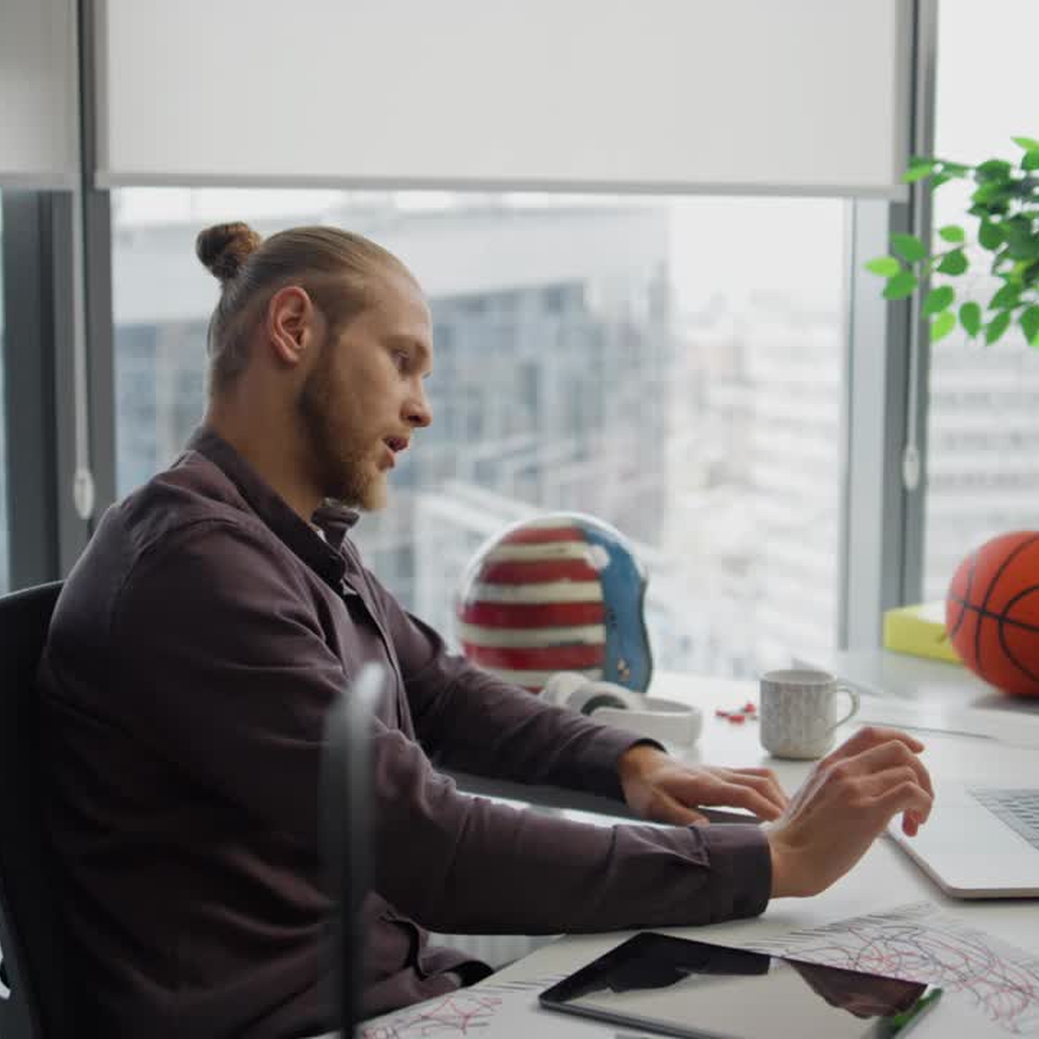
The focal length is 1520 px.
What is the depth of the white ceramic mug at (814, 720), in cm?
171.7
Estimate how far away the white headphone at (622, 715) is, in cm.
180.0
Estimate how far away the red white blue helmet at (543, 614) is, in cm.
191.7
